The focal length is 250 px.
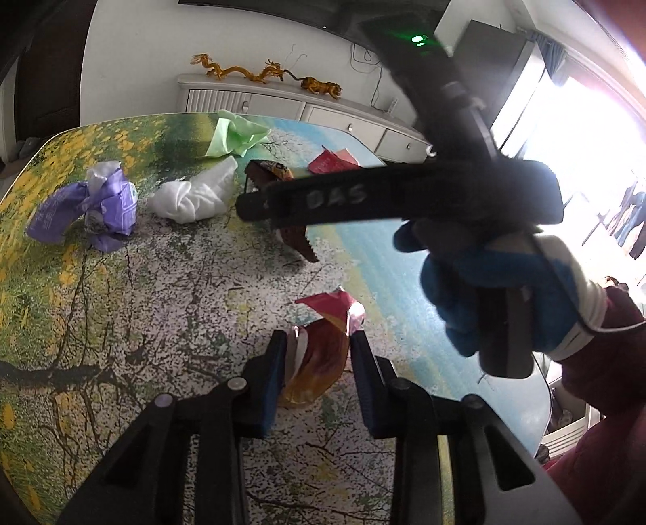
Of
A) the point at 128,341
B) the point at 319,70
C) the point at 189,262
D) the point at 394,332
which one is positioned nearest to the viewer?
the point at 128,341

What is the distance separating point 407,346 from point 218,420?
13.7 cm

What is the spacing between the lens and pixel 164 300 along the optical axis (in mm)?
121

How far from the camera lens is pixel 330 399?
0.120m

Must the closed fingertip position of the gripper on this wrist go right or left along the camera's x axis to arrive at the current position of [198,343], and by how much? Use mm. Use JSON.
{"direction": "left", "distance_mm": 63}

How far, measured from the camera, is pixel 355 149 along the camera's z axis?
395mm

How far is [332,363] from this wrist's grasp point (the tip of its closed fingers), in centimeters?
2.1

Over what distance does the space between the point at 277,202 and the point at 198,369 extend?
88 mm

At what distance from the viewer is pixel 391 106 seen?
4.966 ft

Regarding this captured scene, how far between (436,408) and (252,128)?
10.88 inches

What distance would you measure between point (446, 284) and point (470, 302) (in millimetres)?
17

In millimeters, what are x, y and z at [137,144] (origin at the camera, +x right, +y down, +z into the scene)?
(-219, -154, 208)

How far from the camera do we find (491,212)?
0.073 meters

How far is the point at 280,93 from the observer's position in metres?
0.941

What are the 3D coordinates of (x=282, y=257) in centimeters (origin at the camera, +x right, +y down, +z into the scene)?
(-2.6, -1.0, 17.4)

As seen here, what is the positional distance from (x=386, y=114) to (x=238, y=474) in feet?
6.683

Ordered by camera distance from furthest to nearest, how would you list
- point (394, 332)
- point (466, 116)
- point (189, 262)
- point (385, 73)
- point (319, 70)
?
point (385, 73), point (319, 70), point (394, 332), point (189, 262), point (466, 116)

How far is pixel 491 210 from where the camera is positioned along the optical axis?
7.2 centimetres

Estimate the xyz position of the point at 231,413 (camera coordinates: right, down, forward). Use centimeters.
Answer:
(-2.7, 4.3, 6.3)

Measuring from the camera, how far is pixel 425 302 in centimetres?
19.8

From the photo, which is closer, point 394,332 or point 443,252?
point 443,252

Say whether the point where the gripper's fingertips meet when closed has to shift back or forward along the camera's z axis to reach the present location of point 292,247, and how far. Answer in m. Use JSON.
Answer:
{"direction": "forward", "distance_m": 0.040}

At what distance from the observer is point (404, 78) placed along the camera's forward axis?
7.2 cm

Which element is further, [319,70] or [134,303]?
[319,70]

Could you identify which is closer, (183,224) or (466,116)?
(466,116)

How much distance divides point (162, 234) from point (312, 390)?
141mm

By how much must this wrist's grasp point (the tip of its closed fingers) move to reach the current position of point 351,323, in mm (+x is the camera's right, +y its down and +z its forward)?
(16, -10, -15)
